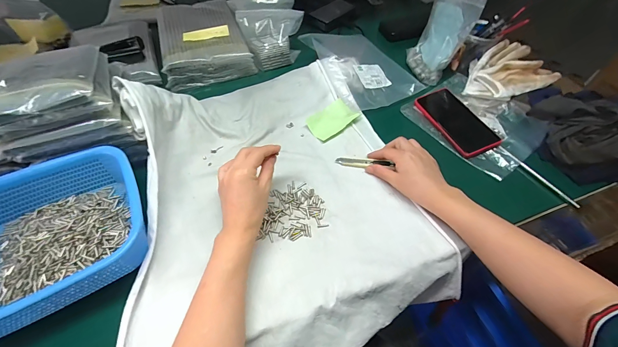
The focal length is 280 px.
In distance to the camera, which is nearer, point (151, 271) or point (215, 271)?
point (215, 271)

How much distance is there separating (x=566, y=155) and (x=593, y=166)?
0.042m

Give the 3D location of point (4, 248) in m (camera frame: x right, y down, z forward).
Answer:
(-0.419, 0.103, 0.386)

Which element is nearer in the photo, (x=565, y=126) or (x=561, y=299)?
(x=561, y=299)

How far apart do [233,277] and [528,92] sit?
0.645 meters

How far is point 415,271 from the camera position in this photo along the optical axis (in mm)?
379

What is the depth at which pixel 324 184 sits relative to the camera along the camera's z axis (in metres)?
0.462

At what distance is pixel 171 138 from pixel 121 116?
0.076 meters

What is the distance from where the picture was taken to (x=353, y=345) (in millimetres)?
367

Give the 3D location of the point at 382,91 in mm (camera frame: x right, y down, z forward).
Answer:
(157, -177, 603)

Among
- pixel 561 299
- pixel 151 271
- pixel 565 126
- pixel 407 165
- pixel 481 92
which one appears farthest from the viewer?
pixel 481 92

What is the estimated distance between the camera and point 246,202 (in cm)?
34.8

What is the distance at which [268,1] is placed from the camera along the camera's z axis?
59.7cm

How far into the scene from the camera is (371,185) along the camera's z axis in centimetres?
45.7

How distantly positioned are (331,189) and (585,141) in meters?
0.420

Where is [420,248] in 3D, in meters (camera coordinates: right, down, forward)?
(0.155, 0.105, 0.391)

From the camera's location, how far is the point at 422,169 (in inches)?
16.48

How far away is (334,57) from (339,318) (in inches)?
19.03

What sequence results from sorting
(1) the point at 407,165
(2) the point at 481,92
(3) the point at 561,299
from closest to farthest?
(3) the point at 561,299 < (1) the point at 407,165 < (2) the point at 481,92

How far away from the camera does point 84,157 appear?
42.0 centimetres

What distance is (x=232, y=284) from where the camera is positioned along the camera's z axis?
318mm

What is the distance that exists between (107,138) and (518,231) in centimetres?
58.2

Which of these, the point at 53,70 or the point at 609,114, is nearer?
the point at 53,70
